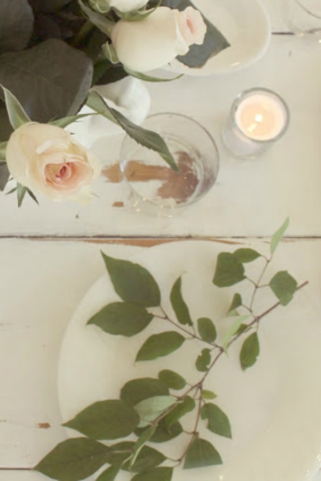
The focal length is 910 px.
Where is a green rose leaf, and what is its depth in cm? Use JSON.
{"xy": [132, 129], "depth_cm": 67.5}
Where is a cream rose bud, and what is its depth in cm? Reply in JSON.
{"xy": [51, 162], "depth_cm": 56.7}
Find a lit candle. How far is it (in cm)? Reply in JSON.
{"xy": [255, 122], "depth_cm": 86.9}
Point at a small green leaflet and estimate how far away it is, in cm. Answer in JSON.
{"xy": [160, 345], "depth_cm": 79.7}
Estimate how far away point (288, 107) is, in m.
0.878
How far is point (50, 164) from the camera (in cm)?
57.4
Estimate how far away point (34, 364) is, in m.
0.820
